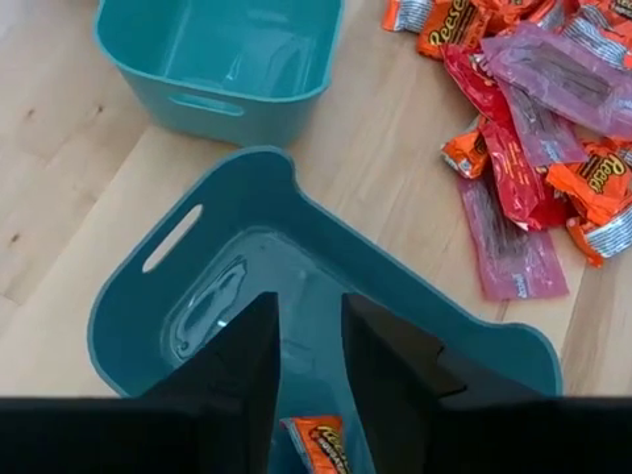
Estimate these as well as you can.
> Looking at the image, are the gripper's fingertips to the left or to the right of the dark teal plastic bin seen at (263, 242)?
Right.
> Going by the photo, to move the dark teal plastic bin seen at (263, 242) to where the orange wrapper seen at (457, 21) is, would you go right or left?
Right.
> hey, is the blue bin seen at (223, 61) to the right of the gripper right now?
Nope.
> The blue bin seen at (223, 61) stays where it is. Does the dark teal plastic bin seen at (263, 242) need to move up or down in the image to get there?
Up.
